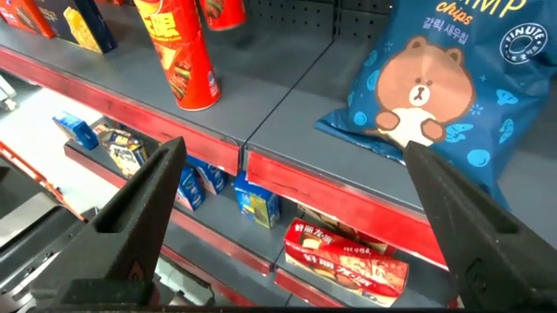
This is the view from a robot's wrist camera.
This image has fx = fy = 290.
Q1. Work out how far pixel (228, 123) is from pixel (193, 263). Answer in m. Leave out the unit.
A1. 0.851

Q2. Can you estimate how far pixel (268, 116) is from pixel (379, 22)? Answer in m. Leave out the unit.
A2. 0.245

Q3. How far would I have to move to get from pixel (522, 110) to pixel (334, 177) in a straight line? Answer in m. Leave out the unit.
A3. 0.179

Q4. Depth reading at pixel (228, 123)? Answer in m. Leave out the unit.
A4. 0.383

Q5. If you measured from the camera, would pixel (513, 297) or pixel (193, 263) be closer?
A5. pixel (513, 297)

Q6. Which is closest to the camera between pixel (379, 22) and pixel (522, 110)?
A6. pixel (522, 110)

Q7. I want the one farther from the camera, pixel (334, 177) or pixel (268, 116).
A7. pixel (268, 116)

